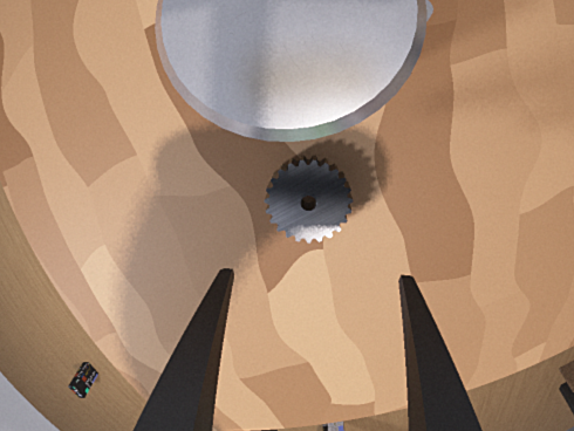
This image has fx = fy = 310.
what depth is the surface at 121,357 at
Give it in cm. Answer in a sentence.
The distance from the camera to the surface at 121,357 comes out to 29.0 cm.
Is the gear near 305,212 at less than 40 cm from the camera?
Yes.
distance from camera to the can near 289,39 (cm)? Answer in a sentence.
The camera sees the can near 289,39 at a depth of 6.7 cm.
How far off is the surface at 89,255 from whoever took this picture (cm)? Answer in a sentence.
Seen from the camera, the surface at 89,255 lies at a depth of 23.5 cm.
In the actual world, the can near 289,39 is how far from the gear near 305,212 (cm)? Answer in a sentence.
Going straight from the can near 289,39 to the gear near 305,212 covers 12.8 cm.
